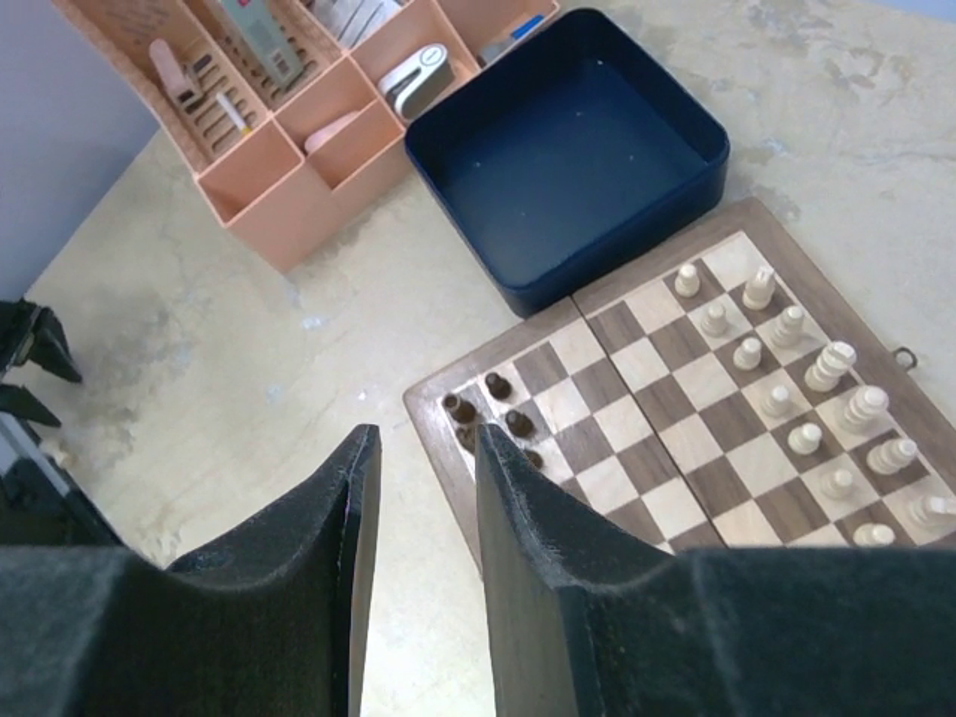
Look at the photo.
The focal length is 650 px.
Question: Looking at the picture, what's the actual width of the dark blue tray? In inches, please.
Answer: 7.6 inches

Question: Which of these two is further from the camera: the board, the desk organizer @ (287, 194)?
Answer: the desk organizer

